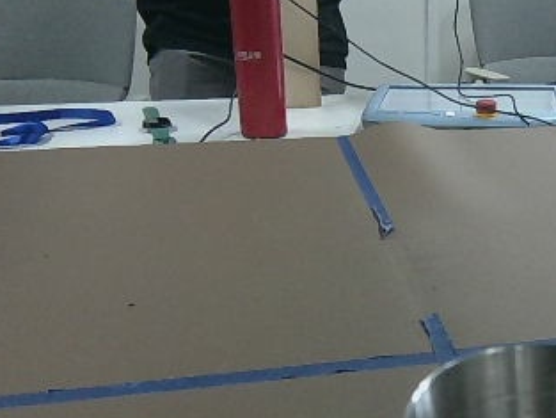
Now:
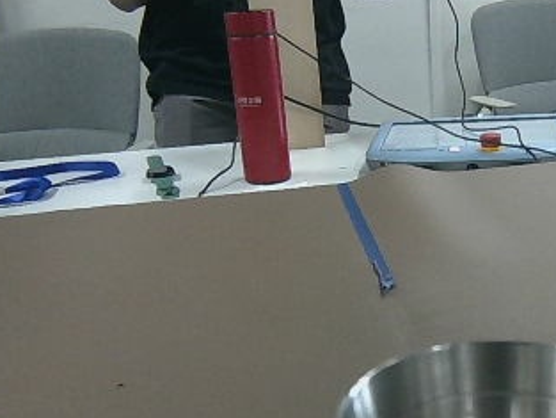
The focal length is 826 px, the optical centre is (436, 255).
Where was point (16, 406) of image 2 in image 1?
[30, 319]
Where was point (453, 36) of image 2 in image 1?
[452, 6]
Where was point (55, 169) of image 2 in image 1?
[51, 116]
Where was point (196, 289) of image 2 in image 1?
[201, 224]
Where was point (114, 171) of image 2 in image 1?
[110, 120]
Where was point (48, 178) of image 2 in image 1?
[44, 124]
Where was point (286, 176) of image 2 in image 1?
[283, 133]
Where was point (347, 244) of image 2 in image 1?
[347, 191]
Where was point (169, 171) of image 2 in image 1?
[165, 122]
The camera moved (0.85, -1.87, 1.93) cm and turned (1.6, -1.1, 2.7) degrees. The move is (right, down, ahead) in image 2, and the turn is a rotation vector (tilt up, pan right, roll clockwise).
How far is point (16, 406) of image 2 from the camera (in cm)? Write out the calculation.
Same point in image 1: (30, 319)
Lens distortion: small
With the camera's turn undone = (30, 319) rotated by (-1.6, 1.1, -2.7) degrees = (52, 360)
Shift in y = 360 - 406 = -46 px
Pixels from centre = 360 - 255 = 105 px
Depth = (focal length * move down - pixels from centre * move ahead) / shift = (826 * (-1.87) - 105 * 1.93) / (-46) = (-1544.62 - 202.65) / (-46) = -1747.27 / (-46) = 38.0 cm
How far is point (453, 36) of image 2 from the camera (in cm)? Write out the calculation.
Same point in image 1: (452, 6)
Lens distortion: small
With the camera's turn undone = (452, 6) rotated by (-1.6, 1.1, -2.7) degrees = (457, 30)
Shift in y = 30 - 36 = -6 px, too small to triangulate
Depth by eye ~ 258.3 cm
